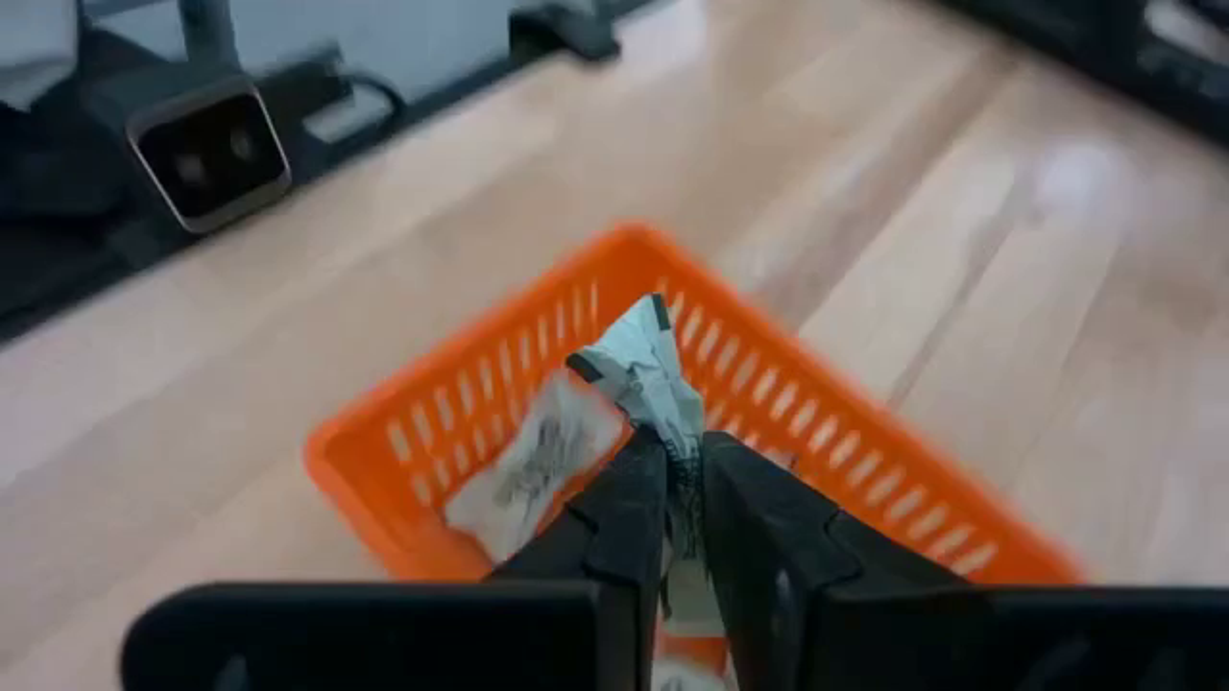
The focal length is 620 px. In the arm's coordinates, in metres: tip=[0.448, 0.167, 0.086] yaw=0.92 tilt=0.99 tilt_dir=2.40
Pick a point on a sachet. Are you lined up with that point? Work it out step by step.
Sachet: pixel (634, 375)
Where the gripper would land if it went straight down: (607, 594)
Offset right in the image ≈ -0.008 m (measured in the arm's xy plane; from this camera angle, the point appears right of the landing spot)
Offset up in the image ≈ 0.013 m
Image right, in the arm's axes = (cos(yaw), sin(yaw)) = (cos(0.92), sin(0.92)) = (0.606, 0.796)
Image up, in the arm's axes = (-sin(yaw), cos(yaw)) = (-0.796, 0.606)
Move = offset right · image right + offset up · image up = -0.008 · (0.606, 0.796) + 0.013 · (-0.796, 0.606) = (-0.015, 0.002) m
Goal = tip + move = (0.448, 0.167) + (-0.015, 0.002) = (0.433, 0.169) m
Length of the move = √((-0.015)² + 0.002²) = 0.015 m
Lined up (within 0.02 m)? 0.015 < 0.02, so yes
